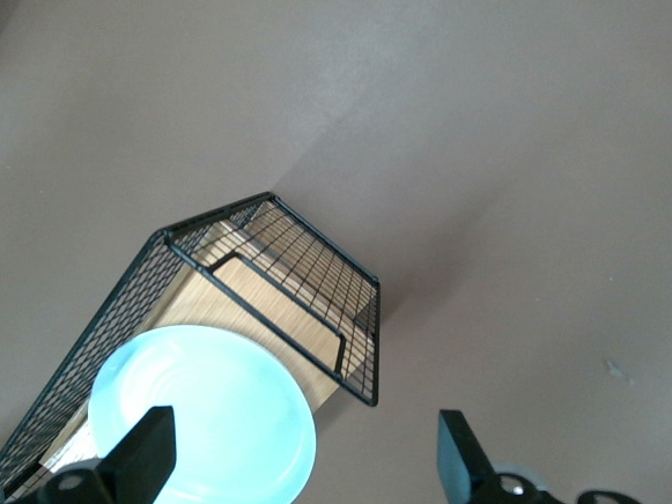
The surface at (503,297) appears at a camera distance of 488 mm.
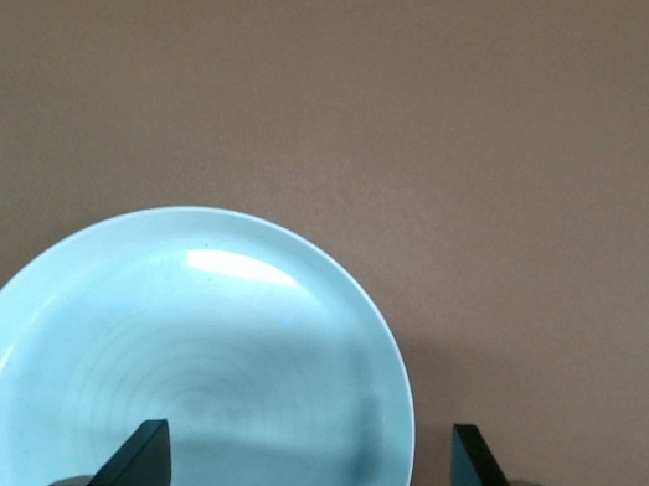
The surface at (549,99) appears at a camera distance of 233 mm.
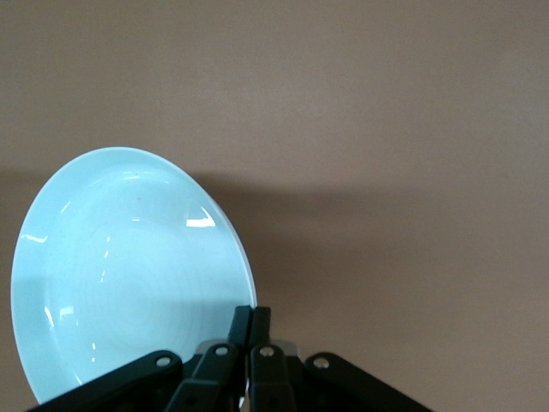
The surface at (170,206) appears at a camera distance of 183 mm.
